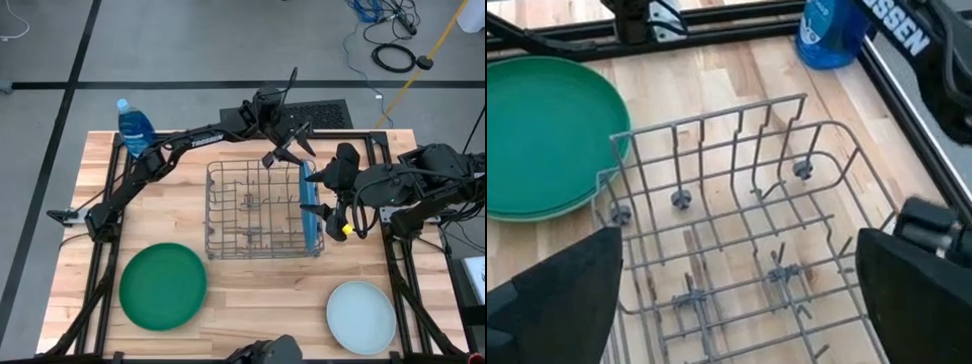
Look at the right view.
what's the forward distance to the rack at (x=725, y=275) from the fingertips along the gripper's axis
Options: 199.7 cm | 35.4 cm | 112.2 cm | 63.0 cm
35.4 cm
